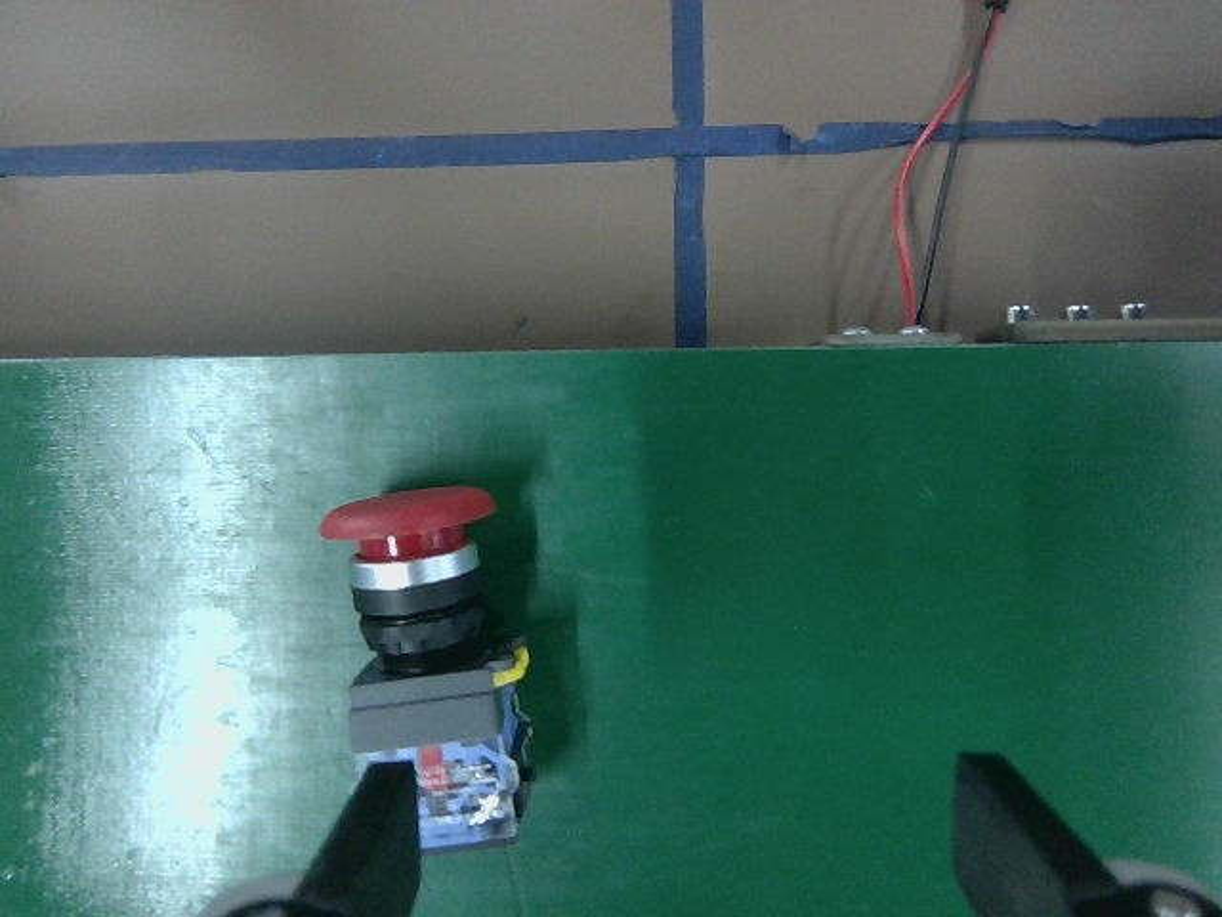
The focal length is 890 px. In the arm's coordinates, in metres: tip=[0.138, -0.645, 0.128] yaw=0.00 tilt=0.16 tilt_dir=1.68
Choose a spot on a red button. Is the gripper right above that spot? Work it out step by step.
Red button: at (424, 650)
Spot straight below the gripper: (668, 700)
Error right in the image ≈ -0.056 m
Error up in the image ≈ 0.017 m
Image right, in the arm's axes = (cos(yaw), sin(yaw)) = (cos(0.00), sin(0.00)) = (1.000, 0.000)
Image up, in the arm's axes = (-sin(yaw), cos(yaw)) = (0.000, 1.000)
Move = error right · image right + error up · image up = -0.056 · (1.000, 0.000) + 0.017 · (0.000, 1.000) = (-0.056, 0.017) m
New position = tip + move = (0.138, -0.645) + (-0.056, 0.017) = (0.082, -0.628) m
Distance to move = √((-0.056)² + 0.017²) = 0.059 m
Lined up (within 0.02 m)? 0.059 ≥ 0.02, so no
